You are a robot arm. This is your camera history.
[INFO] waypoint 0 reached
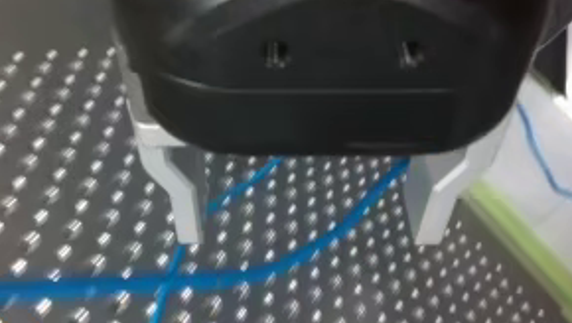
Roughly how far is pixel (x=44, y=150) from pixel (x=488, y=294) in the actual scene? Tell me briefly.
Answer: The distance from pixel (x=44, y=150) to pixel (x=488, y=294) is 0.294 m.
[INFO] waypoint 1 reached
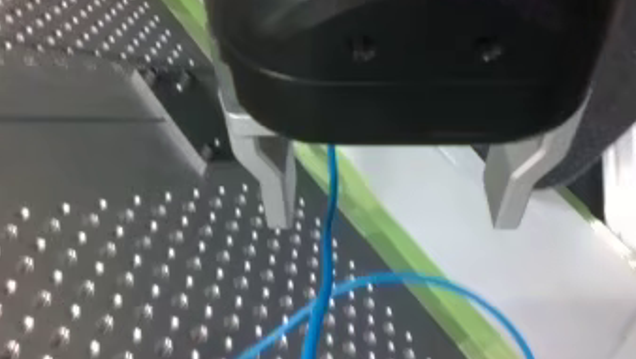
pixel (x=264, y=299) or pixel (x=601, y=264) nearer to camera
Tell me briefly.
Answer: Pixel (x=264, y=299) and pixel (x=601, y=264) differ in depth, and the closer of them is pixel (x=264, y=299).
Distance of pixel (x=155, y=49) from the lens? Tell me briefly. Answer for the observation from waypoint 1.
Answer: The z-distance from the camera to pixel (x=155, y=49) is 0.466 m.
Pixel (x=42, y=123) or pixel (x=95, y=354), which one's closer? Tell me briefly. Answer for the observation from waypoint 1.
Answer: The nearer to the camera, of pixel (x=95, y=354) and pixel (x=42, y=123), is pixel (x=95, y=354).
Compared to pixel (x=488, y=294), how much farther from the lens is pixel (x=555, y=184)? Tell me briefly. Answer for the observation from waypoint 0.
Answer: Along the optical axis, pixel (x=555, y=184) is offset behind pixel (x=488, y=294) by 0.213 m.
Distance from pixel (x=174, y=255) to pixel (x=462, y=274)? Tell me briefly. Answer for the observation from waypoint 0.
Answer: In the real scene, pixel (x=462, y=274) and pixel (x=174, y=255) are separated by 0.213 m, point to point.
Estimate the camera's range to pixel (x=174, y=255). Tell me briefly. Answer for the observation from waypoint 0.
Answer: Looking through the camera, pixel (x=174, y=255) is about 0.280 m away.
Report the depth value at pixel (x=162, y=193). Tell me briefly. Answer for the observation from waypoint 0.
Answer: The distance between the lens and pixel (x=162, y=193) is 0.305 m.
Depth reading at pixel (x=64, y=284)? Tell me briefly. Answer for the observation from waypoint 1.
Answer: Pixel (x=64, y=284) lies at roughly 0.268 m from the camera.
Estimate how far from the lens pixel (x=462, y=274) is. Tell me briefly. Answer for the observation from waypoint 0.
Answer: Looking through the camera, pixel (x=462, y=274) is about 0.403 m away.
